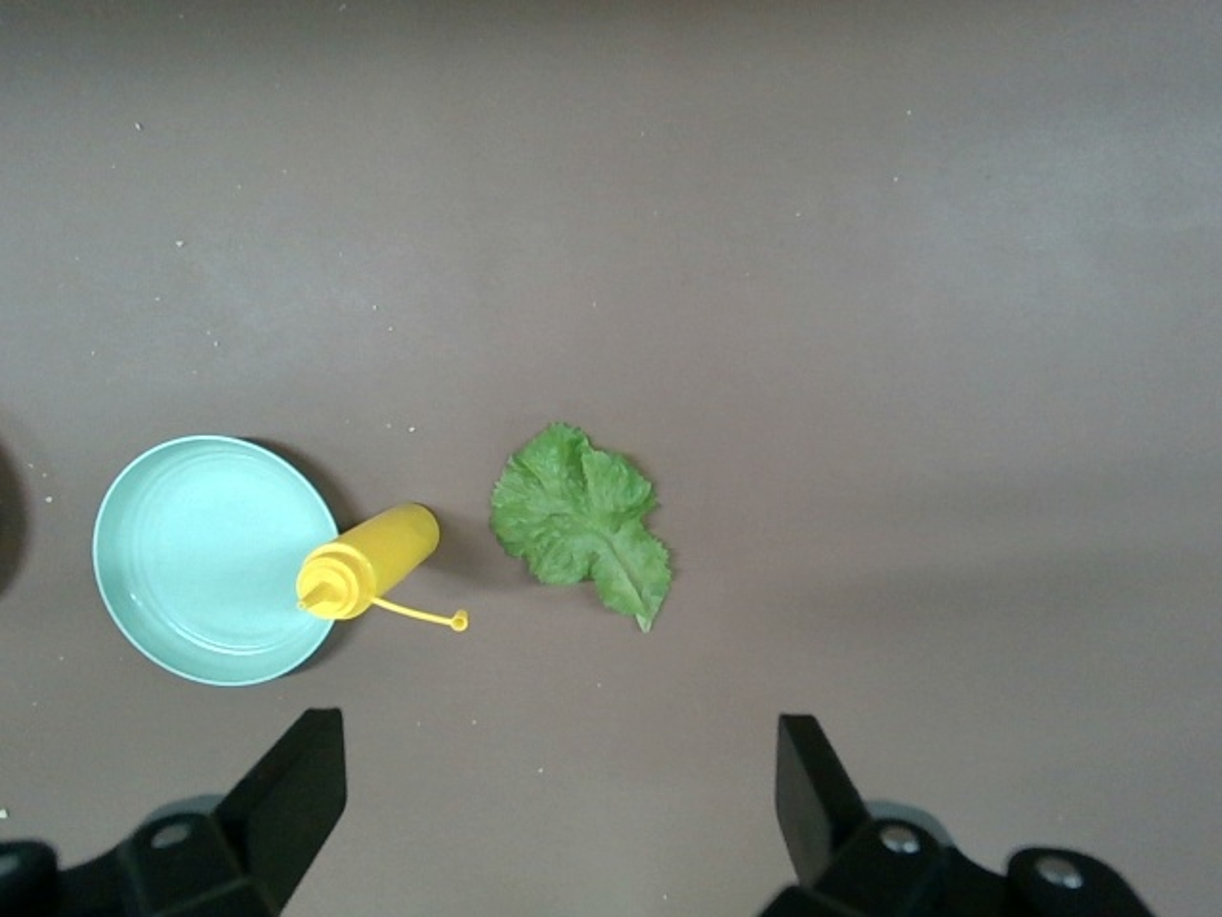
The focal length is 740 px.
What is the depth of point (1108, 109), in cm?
50.8
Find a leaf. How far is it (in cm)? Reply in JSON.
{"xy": [581, 522], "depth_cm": 55.7}
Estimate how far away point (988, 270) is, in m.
0.53
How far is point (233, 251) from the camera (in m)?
0.56
